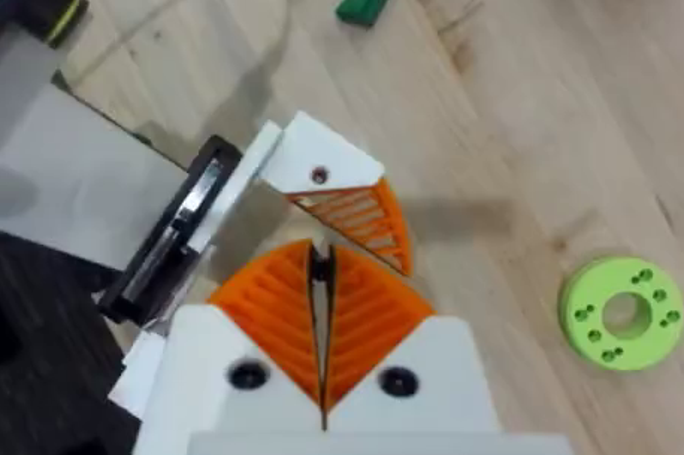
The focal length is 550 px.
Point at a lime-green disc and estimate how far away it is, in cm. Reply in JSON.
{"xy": [626, 349], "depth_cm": 42.5}
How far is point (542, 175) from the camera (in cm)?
44.0
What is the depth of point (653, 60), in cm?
43.0
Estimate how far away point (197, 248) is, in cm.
26.3
